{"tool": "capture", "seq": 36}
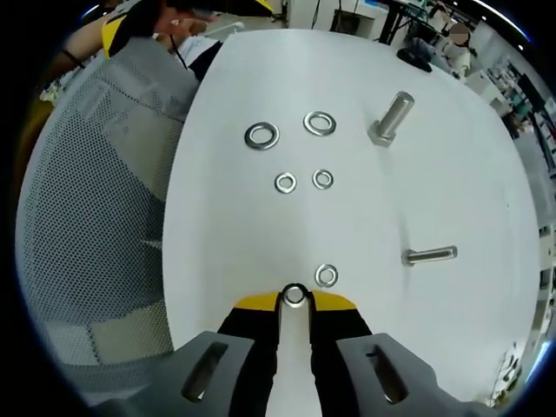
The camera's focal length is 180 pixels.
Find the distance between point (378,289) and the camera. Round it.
0.14 metres
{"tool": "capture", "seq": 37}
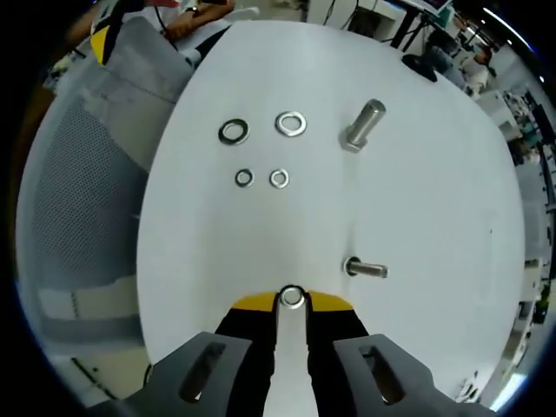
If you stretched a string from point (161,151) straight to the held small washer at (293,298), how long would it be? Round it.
0.21 metres
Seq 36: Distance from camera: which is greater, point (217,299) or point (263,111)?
Point (263,111)
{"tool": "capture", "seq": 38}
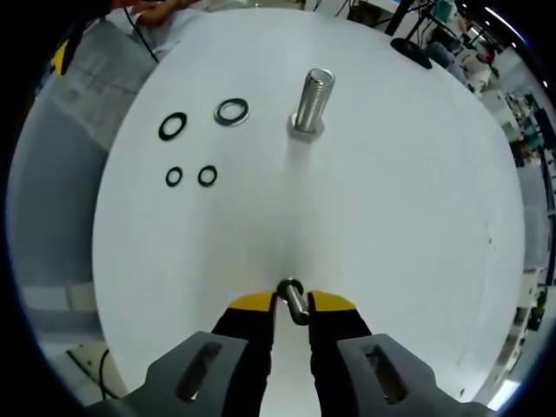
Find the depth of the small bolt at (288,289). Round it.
0.13 metres
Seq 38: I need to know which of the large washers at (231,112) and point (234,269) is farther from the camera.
The large washers at (231,112)
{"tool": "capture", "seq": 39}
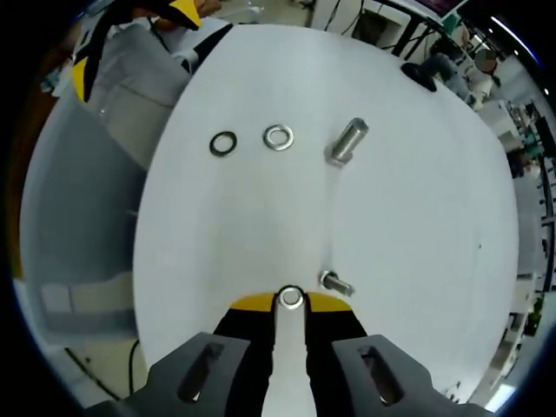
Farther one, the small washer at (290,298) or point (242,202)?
Point (242,202)
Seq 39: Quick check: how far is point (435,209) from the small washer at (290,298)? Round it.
0.25 metres
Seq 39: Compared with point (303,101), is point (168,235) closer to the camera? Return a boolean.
True
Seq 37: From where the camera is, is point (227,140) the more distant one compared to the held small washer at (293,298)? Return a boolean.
True
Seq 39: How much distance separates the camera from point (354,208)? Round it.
0.20 metres
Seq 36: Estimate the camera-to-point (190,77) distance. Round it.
0.20 metres
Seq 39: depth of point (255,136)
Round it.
0.20 metres
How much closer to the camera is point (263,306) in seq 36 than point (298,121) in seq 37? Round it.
0.11 metres
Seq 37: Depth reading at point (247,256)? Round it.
0.16 metres
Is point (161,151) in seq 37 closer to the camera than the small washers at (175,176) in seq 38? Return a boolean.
False
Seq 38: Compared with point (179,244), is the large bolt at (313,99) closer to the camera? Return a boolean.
True
